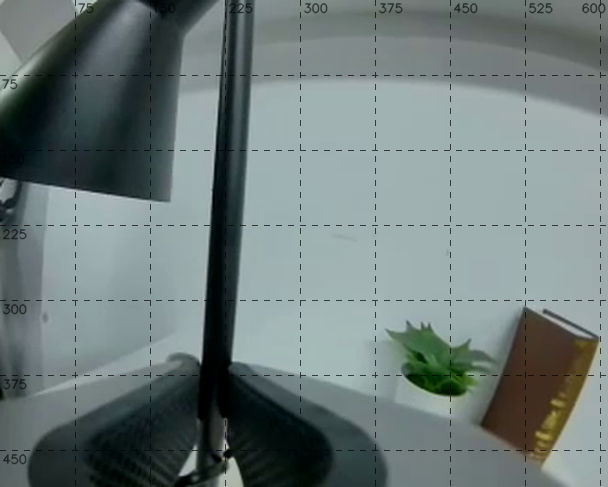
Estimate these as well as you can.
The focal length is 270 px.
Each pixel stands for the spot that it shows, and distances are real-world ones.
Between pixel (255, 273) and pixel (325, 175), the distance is 0.221m.
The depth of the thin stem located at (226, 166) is 0.093m.
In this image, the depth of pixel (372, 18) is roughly 0.451m.
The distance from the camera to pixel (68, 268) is 0.484m.
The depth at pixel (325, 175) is 0.487m.
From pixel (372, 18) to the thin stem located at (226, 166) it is 0.559m.
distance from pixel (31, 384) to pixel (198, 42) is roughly 1.012m
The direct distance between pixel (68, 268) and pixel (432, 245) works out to 0.756m.
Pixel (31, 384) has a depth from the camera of 0.453m.
